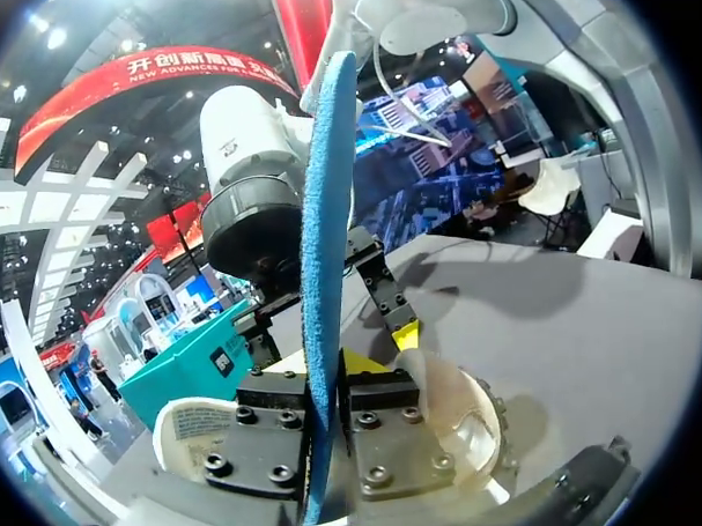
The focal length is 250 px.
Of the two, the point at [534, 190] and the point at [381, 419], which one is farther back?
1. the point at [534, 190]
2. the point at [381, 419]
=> 1
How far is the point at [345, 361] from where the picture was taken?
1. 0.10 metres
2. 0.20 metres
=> 1
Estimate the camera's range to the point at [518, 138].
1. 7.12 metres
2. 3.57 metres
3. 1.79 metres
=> 2
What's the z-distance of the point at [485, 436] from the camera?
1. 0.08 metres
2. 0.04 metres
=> 1
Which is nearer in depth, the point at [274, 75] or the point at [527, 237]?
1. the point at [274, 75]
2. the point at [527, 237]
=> 2
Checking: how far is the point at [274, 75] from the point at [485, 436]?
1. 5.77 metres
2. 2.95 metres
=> 1
